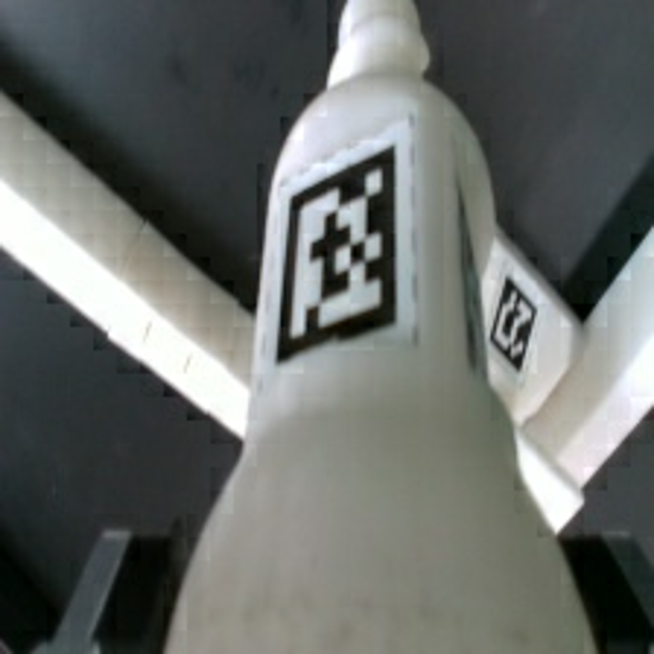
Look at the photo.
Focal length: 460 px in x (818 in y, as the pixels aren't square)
How far is the spot at (x=135, y=480) from where the picture was taken, in m? A rough figure will do. Number only.
Answer:
0.30
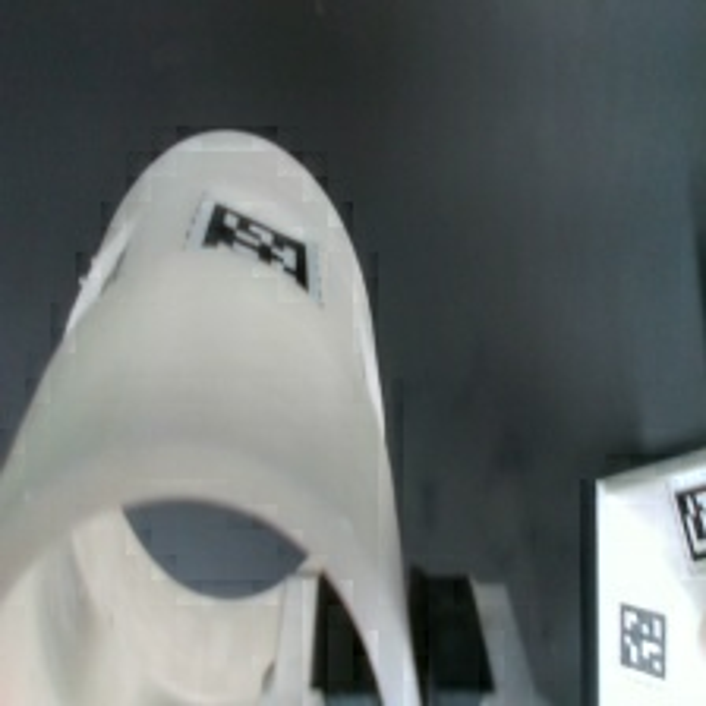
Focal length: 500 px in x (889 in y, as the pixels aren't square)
How far is the spot at (x=565, y=669) from where the picture was taken, in m? A rough figure will do. Number only.
Answer:
0.27
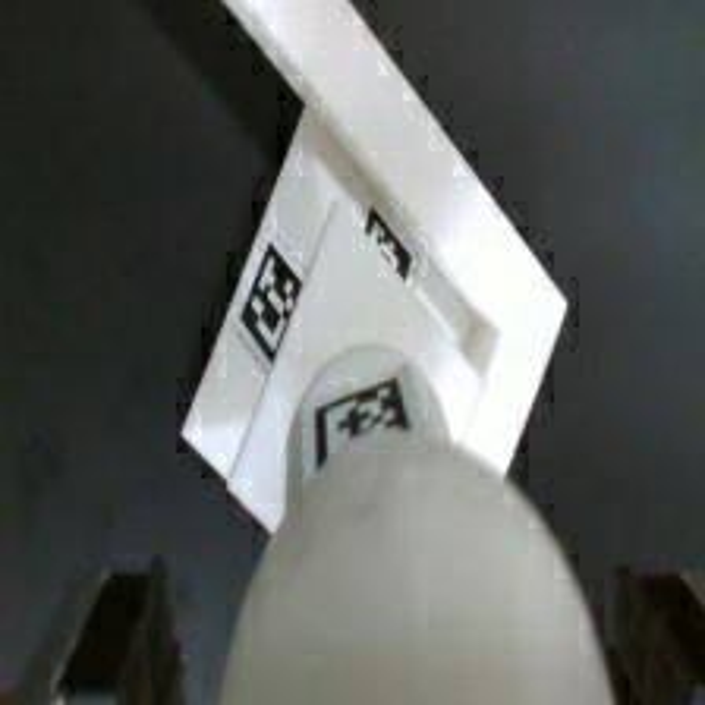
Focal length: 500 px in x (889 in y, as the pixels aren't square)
How far is the spot at (x=602, y=461) from where the picture was taken, in m? A rough figure will do. Number only.
Answer:
0.23
